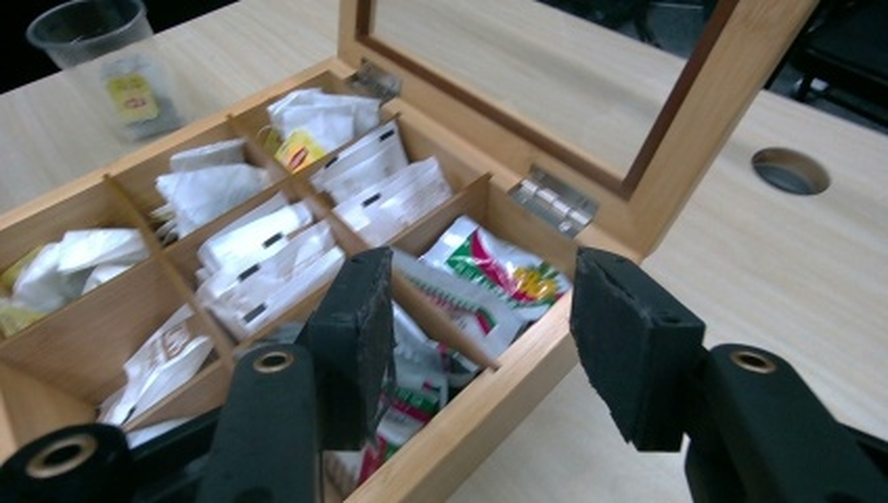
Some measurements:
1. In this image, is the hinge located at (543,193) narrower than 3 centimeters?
yes
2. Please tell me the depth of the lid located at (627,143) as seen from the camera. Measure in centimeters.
19.6 centimeters
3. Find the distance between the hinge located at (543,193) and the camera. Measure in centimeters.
21.3 centimeters
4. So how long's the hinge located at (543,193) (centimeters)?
3.7 centimeters
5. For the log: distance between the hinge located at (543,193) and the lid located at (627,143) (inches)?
1.6 inches
